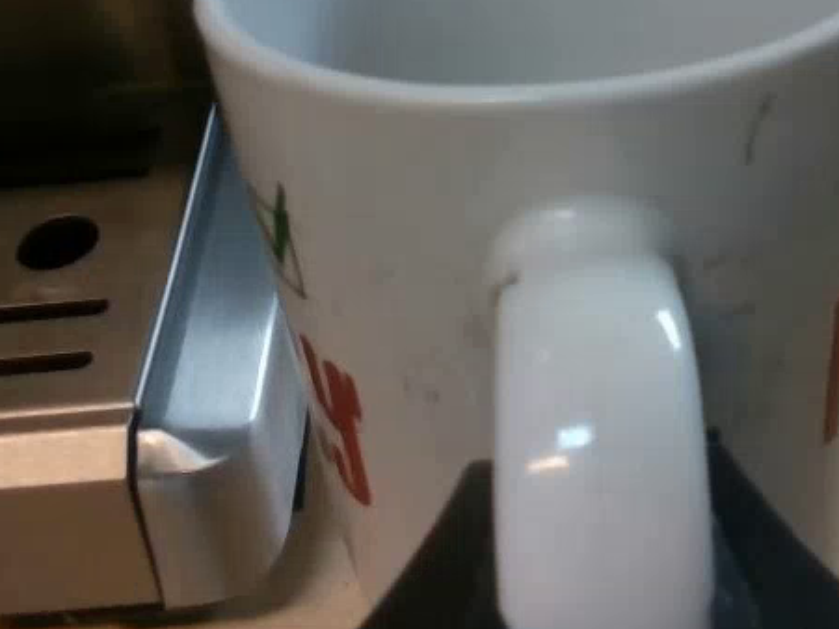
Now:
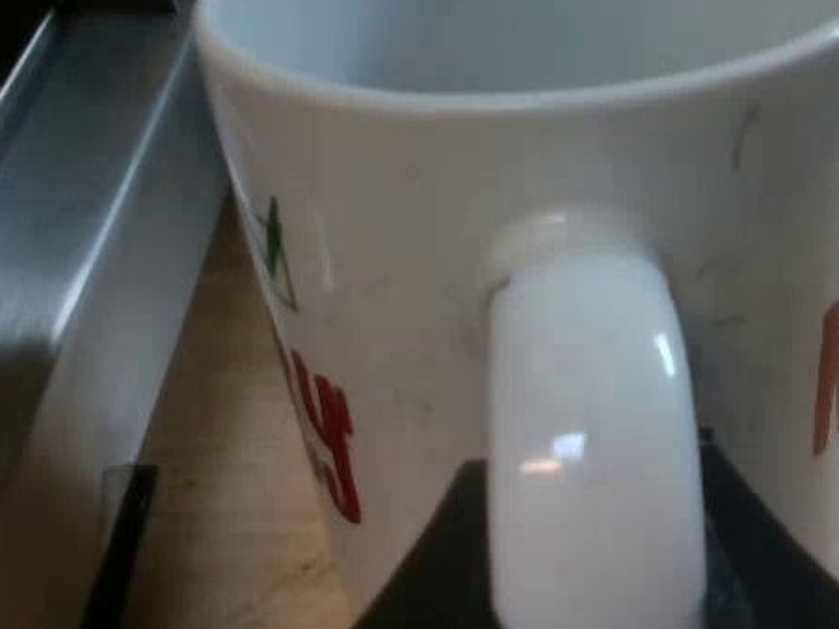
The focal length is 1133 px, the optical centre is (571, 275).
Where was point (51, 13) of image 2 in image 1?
[215, 108]
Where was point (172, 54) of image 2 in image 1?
hidden
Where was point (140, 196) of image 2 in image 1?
hidden
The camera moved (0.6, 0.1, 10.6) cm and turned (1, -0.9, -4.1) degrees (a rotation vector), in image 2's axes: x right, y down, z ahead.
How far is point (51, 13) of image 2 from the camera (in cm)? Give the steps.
Match in image 1: (215, 108)
Lens distortion: small
Without the rotation = (215, 108) rotated by (-1, 0.9, 4.1) degrees = (247, 105)
Parallax in x = 247 - 51 = 196 px
Pixels from centre = 247 - 571 = -324 px
Depth = (focal length * move right - pixels from centre * move ahead) / parallax = (1133 * 0.6 - (-324) * 10.6) / 196 = (679.8 - (-3434.4)) / 196 = 4114.2 / 196 = 21.0 cm
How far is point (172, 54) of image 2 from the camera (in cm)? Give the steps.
Match in image 1: hidden, so can't triangulate
Depth by eye: about 21.1 cm
